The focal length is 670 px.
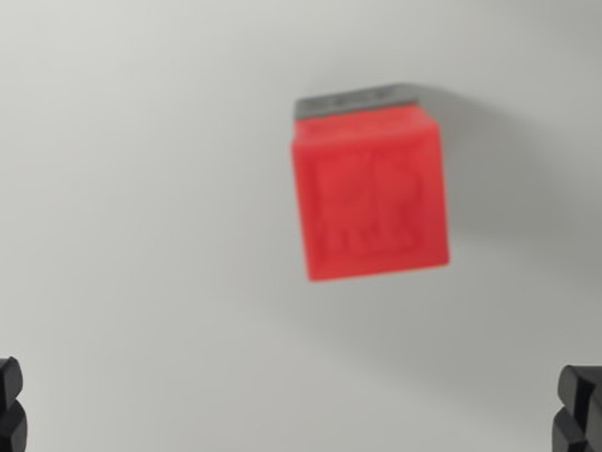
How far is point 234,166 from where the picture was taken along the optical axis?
0.351 metres

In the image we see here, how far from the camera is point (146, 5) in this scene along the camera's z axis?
32.7cm

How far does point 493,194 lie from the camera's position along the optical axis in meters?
0.353

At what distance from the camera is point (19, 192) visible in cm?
35.6

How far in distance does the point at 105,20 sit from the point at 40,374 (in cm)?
20.8

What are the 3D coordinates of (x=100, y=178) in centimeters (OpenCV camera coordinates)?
(-10.9, -2.6, 35.4)

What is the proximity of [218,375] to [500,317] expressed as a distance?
0.546 feet

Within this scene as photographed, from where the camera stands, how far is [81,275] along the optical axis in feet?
1.215

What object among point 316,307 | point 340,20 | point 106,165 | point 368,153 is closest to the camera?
point 368,153

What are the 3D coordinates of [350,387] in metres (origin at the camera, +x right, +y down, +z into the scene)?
(0.029, 0.095, 0.389)

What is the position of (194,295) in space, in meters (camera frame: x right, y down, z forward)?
(-0.060, 0.039, 0.374)

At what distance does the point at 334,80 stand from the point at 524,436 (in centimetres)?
24.1

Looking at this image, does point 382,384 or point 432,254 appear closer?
point 432,254

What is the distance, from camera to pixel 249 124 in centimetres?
34.4

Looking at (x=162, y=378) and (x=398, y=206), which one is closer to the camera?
(x=398, y=206)

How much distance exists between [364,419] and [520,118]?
0.642ft

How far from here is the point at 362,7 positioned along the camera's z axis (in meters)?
0.326

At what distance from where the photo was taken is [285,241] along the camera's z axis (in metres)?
0.363

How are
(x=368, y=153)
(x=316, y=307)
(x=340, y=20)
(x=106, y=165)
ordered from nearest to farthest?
1. (x=368, y=153)
2. (x=340, y=20)
3. (x=106, y=165)
4. (x=316, y=307)

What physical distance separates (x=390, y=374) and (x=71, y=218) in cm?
20.2

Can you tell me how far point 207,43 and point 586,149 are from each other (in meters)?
0.207

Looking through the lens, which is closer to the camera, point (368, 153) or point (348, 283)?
point (368, 153)

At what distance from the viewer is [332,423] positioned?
396mm
